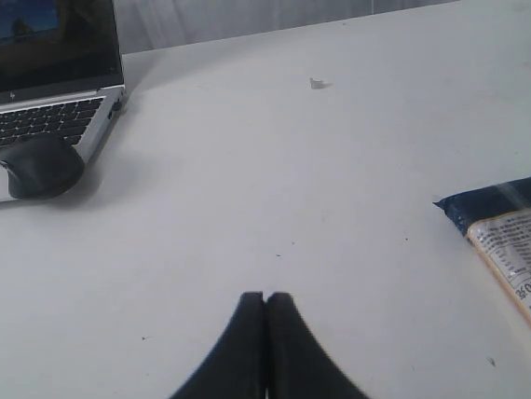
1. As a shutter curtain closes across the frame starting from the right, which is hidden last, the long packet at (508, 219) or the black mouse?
The black mouse
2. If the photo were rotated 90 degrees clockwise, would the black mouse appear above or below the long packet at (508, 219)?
Above
